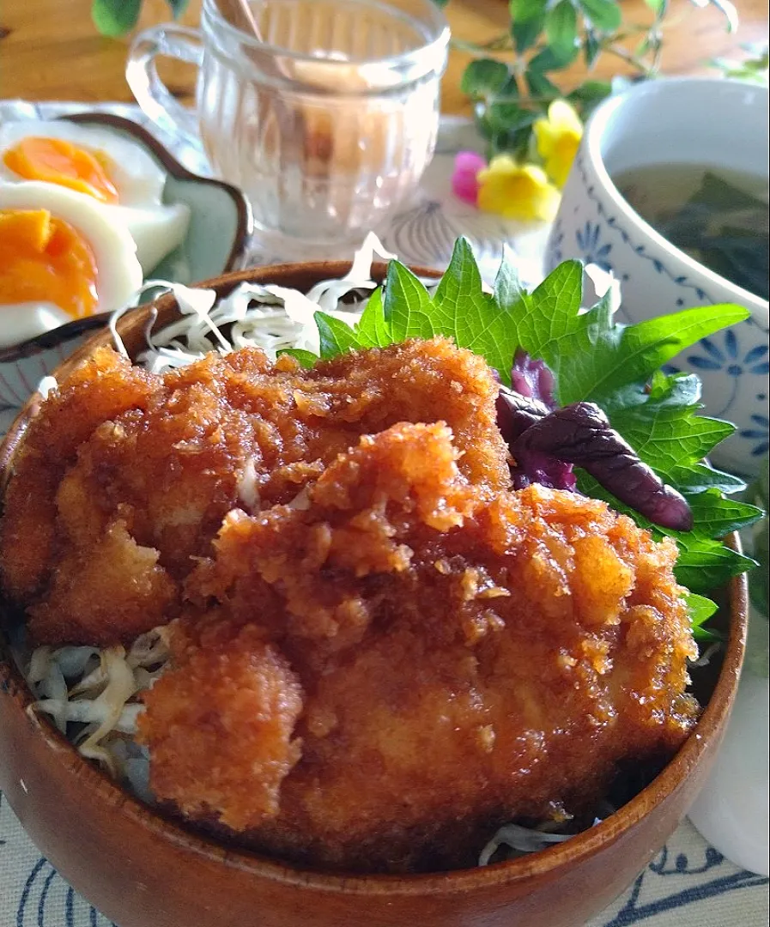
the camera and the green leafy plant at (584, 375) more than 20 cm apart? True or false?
true
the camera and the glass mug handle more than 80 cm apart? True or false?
false
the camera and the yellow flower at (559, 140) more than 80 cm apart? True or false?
false
